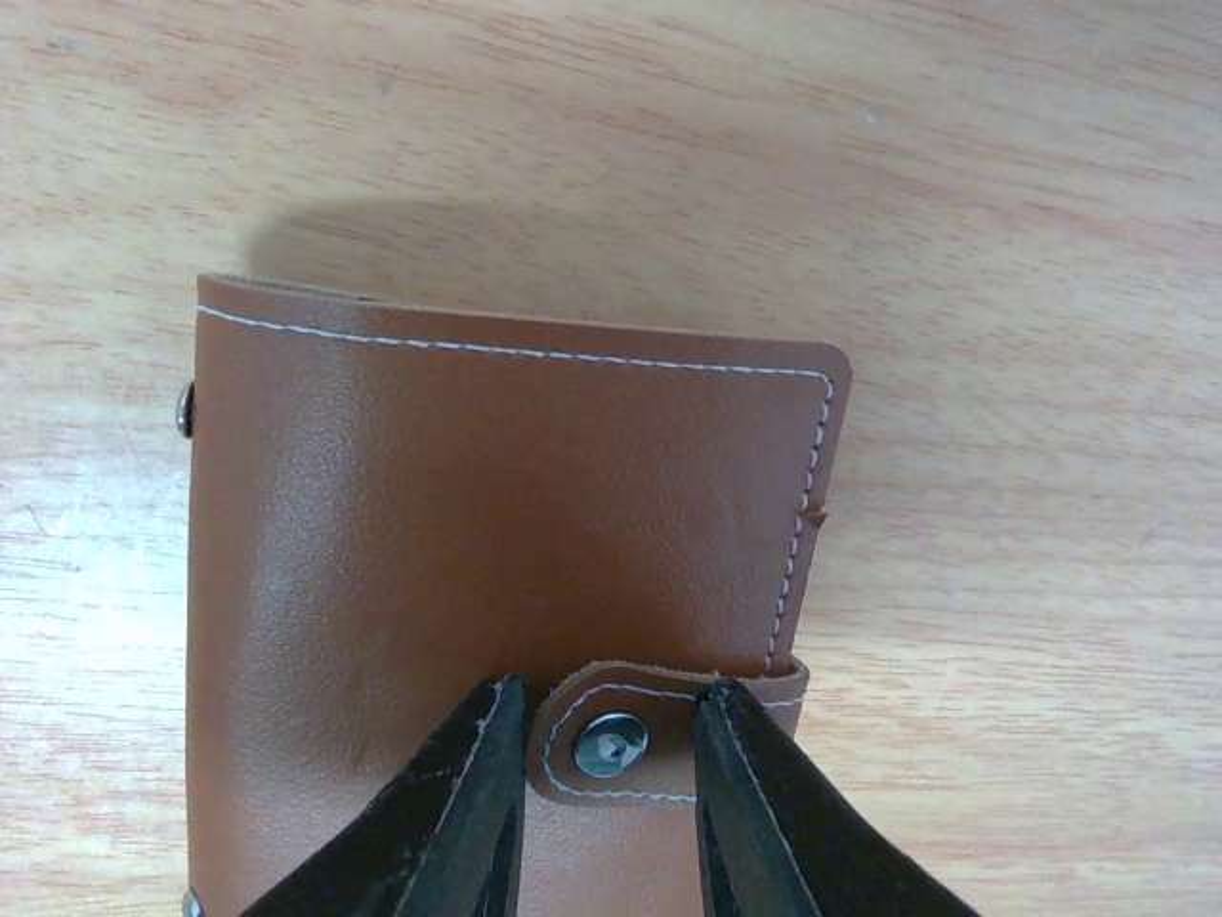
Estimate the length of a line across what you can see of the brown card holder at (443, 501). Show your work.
Real size ≈ 7.5 cm
Edge pixels: (190, 595), (793, 630)
Apparent size = sqrt((793 - 190)^2 + (630 - 595)^2) = 604 px
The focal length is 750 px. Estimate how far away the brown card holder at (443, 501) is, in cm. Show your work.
Depth = focal length * real size / apparent size = 750 * 7.5 / 604 = 9.3 cm
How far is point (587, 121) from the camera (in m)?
0.094
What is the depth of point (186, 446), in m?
0.096
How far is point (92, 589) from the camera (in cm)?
9.9
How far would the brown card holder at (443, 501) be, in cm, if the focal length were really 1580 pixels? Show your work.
Depth = focal length * real size / apparent size = 1580 * 7.5 / 604 = 19.6 cm
